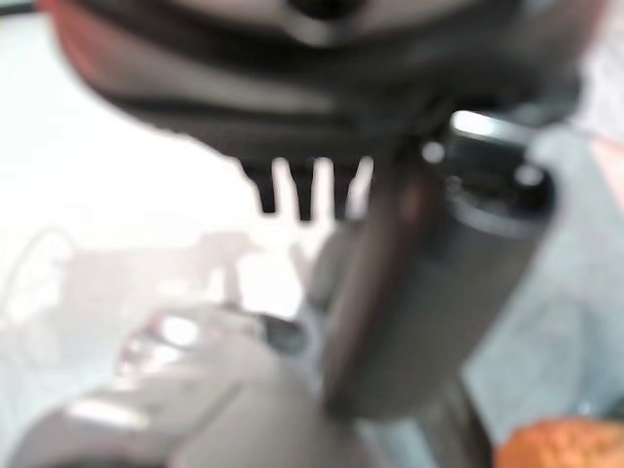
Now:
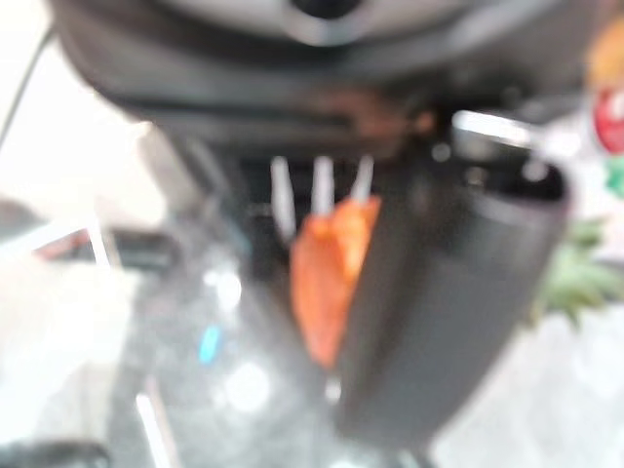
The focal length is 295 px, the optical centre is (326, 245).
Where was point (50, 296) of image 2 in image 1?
out of view
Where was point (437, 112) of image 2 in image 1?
on the gripper
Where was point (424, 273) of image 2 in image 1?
on the gripper
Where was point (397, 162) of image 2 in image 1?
on the gripper
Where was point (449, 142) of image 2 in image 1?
on the gripper
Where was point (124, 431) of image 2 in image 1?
out of view
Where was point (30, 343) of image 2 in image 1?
out of view
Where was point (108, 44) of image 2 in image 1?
on the gripper
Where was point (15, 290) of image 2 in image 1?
out of view
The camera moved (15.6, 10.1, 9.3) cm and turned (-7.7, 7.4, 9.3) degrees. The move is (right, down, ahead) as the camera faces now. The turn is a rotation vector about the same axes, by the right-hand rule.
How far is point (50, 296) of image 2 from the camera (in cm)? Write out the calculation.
Match in image 1: out of view, so can't triangulate
Estimated depth ≈ 13.1 cm
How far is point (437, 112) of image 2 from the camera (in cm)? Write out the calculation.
Match in image 1: it moves with the camera, so can't triangulate
Estimated depth ≈ 5.1 cm
